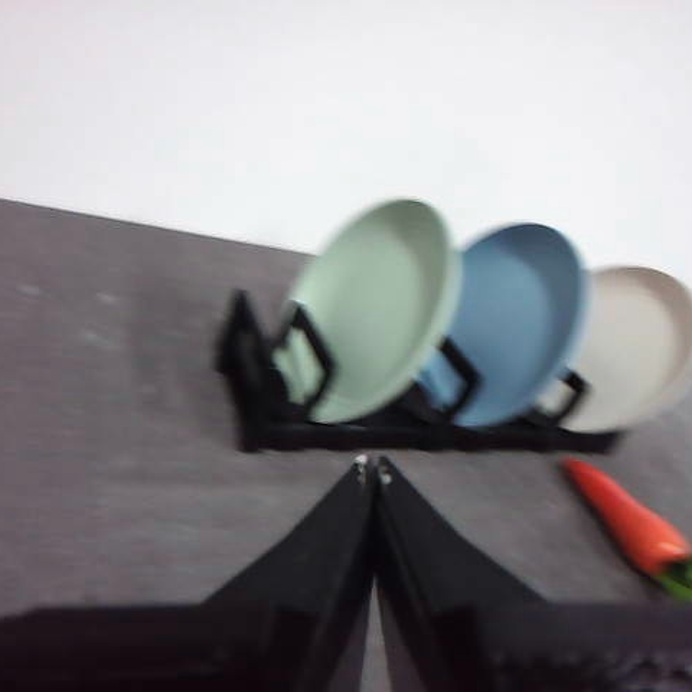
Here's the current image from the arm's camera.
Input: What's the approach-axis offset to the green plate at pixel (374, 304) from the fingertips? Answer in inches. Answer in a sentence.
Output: The green plate at pixel (374, 304) is 16.6 in ahead.
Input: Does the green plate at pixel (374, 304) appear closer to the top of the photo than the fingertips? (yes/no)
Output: Yes.
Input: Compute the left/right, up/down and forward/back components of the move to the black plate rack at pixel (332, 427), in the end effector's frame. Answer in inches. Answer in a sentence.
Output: Using the gripper's own axes, the move from the fingertips to the black plate rack at pixel (332, 427) is 1.3 in left, 6.8 in down and 14.0 in forward.
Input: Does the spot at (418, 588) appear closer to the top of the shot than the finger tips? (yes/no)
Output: No.
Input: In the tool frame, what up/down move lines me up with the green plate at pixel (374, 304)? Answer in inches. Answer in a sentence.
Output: The gripper's vertical error to the green plate at pixel (374, 304), expressed in its own frame, is 3.5 in down.
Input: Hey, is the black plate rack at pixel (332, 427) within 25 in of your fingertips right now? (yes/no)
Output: Yes
